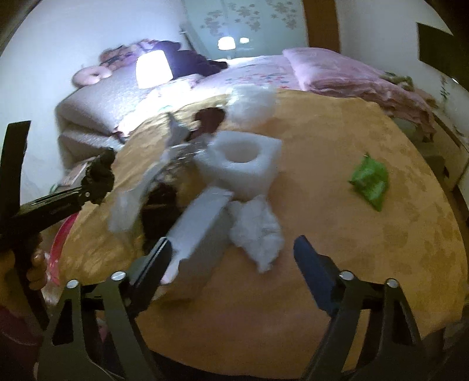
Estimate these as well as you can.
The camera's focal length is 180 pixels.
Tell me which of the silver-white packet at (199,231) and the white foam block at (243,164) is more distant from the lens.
Farther: the white foam block
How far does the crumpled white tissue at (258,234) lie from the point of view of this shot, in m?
It's about 0.144 meters away.
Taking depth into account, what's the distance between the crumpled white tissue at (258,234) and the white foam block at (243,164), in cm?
Around 6.5 centimeters.
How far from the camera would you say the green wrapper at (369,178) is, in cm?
That's 15.5 centimeters.
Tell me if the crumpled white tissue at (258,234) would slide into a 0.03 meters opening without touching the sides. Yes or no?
No
